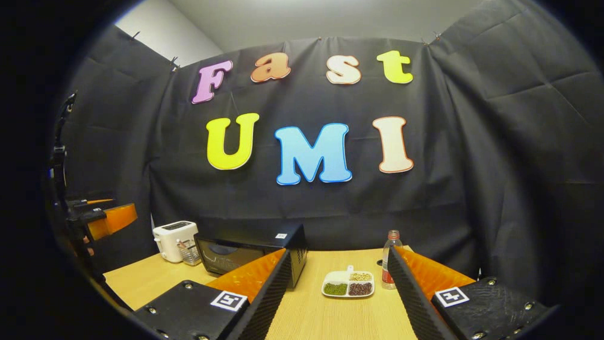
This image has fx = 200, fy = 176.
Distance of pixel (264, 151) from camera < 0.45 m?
no

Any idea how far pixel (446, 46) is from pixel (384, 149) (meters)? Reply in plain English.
roughly 0.859 m

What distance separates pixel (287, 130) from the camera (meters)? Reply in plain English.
Roughly 0.881 m from the viewpoint.

